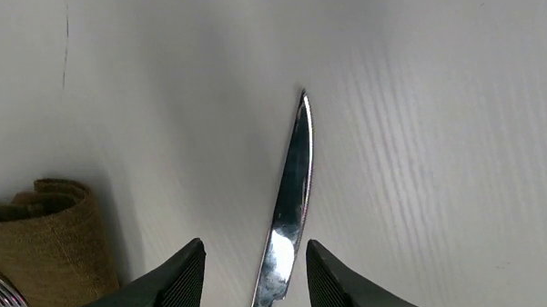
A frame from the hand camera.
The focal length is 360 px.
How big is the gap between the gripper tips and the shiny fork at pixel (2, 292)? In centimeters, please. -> Approximately 15.9 cm.
